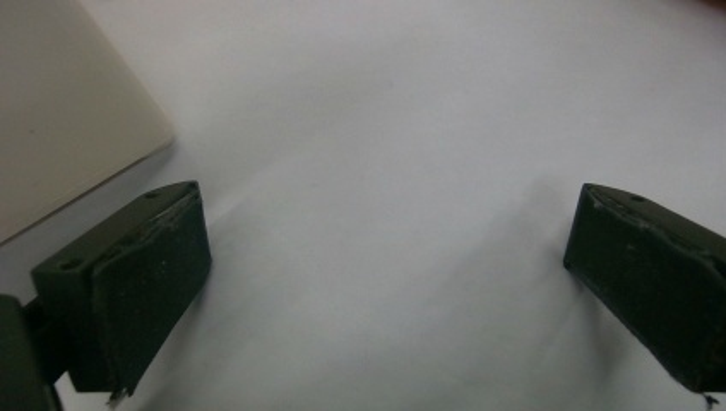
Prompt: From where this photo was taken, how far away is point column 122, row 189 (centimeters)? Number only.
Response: 10.4

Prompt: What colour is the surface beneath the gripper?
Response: The surface is a pale greyish white.

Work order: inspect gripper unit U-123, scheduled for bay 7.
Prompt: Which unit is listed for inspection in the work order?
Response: Unit U-123

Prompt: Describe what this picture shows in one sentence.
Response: Two dark gripper fingers are held open over a plain, pale surface, with the corner of a flat-sided beige object at the upper left.

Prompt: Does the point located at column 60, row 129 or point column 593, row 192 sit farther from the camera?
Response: point located at column 60, row 129

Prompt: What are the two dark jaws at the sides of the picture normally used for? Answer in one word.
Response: Gripping

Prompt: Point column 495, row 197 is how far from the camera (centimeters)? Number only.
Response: 10.7

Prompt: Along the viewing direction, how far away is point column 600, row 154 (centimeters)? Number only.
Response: 11.4

